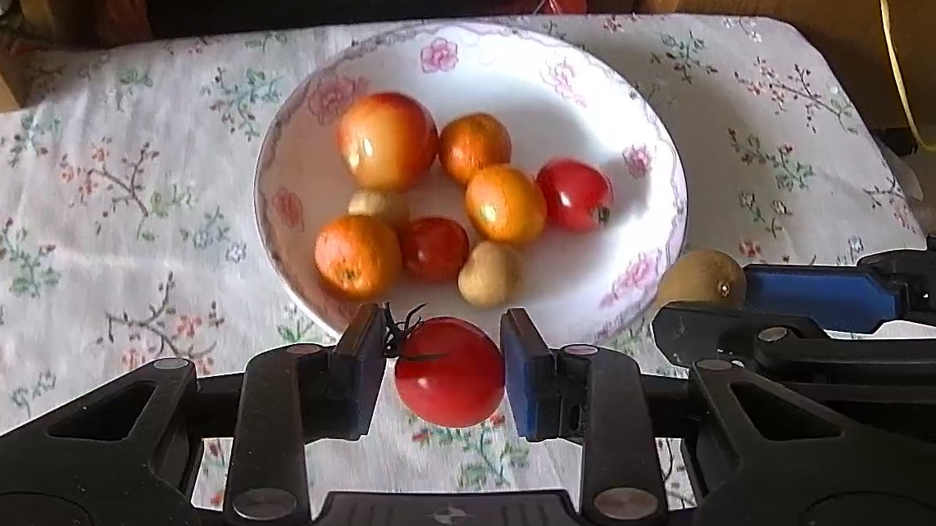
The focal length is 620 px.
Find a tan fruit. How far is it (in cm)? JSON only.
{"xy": [493, 269], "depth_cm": 23.3}
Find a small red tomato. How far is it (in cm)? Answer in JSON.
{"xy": [580, 195], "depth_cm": 25.1}
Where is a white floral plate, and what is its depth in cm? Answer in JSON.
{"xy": [557, 99], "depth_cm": 30.5}
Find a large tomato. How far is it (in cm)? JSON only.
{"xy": [448, 369], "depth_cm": 14.1}
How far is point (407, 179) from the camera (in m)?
0.26
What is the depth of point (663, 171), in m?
0.26
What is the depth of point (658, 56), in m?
0.35
